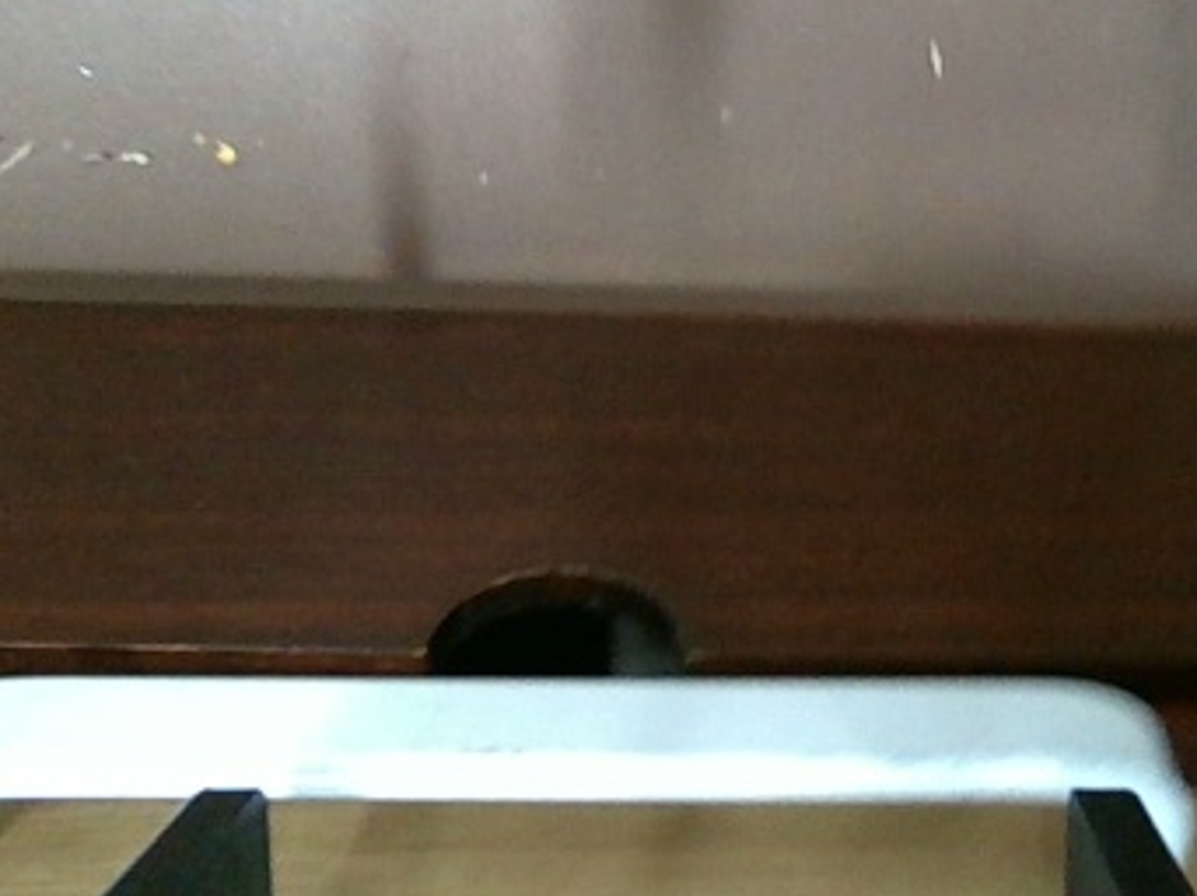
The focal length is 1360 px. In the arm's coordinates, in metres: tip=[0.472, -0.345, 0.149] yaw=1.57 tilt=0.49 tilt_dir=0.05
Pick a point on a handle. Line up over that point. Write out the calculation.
Handle: at (505, 747)
Where the gripper would land: (682, 208)
Gap right in the image ≈ -0.019 m
Gap up in the image ≈ 0.013 m (measured in the arm's xy plane; from this camera angle, the point appears below the landing spot)
Image right, in the arm's axes = (cos(yaw), sin(yaw)) = (cos(1.57), sin(1.57)) = (0.001, 1.000)
Image up, in the arm's axes = (-sin(yaw), cos(yaw)) = (-1.000, 0.001)
Move = gap right × image right + gap up × image up = -0.019 × (0.001, 1.000) + 0.013 × (-1.000, 0.001) = (-0.013, -0.019) m
Goal = tip + move = (0.472, -0.345) + (-0.013, -0.019) = (0.459, -0.364) m
Length of the move = √((-0.013)² + (-0.019)²) = 0.023 m
Lined up already (within 0.02 m)? 0.023 ≥ 0.02, so no
